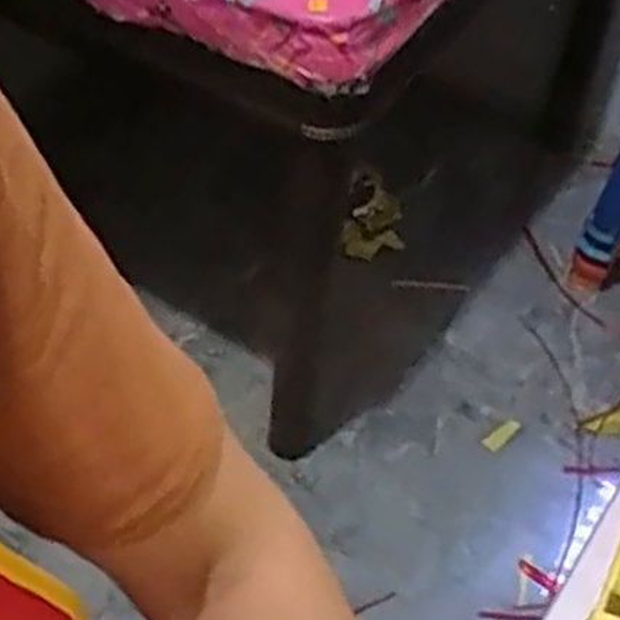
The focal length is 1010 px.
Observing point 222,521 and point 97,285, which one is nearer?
point 97,285

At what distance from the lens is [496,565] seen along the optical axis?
155.4cm

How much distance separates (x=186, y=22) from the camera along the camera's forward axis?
1.114 metres

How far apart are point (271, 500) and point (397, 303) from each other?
1514 mm

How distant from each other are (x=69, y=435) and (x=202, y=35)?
2.999 ft

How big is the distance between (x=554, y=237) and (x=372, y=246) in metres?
0.357

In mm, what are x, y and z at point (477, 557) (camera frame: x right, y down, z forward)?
(256, 382, 1561)

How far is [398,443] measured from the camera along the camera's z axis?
1690 millimetres

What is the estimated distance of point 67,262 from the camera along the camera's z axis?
0.903ft

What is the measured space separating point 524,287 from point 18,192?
5.964 feet

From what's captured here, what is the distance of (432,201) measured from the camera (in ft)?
7.479

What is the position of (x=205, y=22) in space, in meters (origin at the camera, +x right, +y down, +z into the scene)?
(-0.113, -0.308, 1.095)

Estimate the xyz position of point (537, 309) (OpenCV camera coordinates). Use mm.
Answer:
(435, 0, 1971)

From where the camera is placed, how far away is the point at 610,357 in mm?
1844

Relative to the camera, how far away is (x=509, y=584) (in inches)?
59.73

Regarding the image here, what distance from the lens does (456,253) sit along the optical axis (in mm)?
2326

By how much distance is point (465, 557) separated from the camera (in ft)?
5.115

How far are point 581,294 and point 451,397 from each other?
37.7cm

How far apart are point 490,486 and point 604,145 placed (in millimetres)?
848
